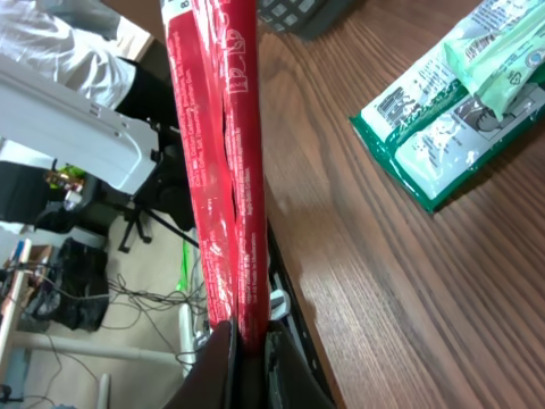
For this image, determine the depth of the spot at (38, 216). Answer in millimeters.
2554 millimeters

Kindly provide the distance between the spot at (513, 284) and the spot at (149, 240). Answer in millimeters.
2710 millimeters

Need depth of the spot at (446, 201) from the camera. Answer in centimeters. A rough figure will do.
31 centimeters

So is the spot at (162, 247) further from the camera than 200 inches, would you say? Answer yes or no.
no

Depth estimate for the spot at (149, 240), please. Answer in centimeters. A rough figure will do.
273 centimeters

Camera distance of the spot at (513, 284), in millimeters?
258 millimeters

